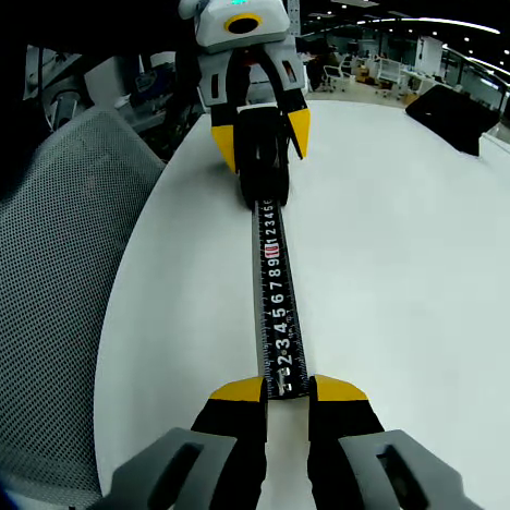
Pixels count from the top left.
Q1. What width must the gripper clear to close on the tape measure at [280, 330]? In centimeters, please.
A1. About 2.4 centimetres

